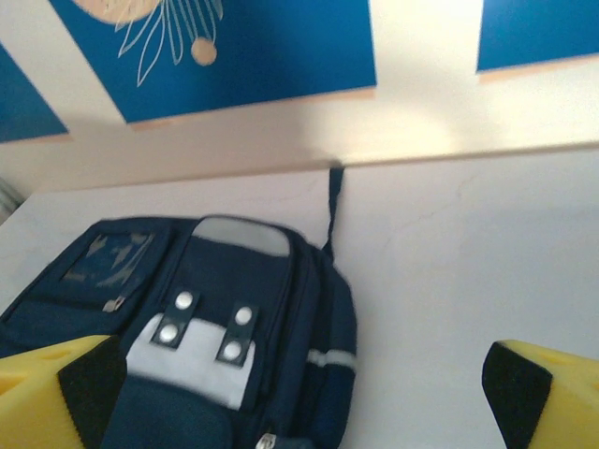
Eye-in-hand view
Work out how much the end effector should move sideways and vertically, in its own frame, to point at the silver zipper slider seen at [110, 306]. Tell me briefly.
It's 17.7 cm to the left and 14.8 cm down.

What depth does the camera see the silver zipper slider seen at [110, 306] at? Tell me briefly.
Close to 33.9 cm.

